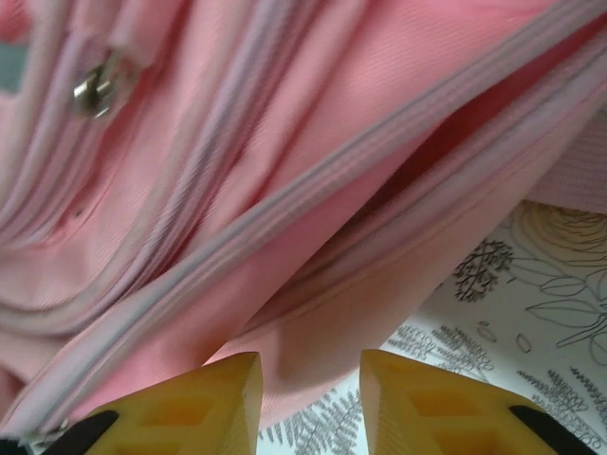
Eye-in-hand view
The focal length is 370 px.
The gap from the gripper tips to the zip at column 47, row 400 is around 65 mm.
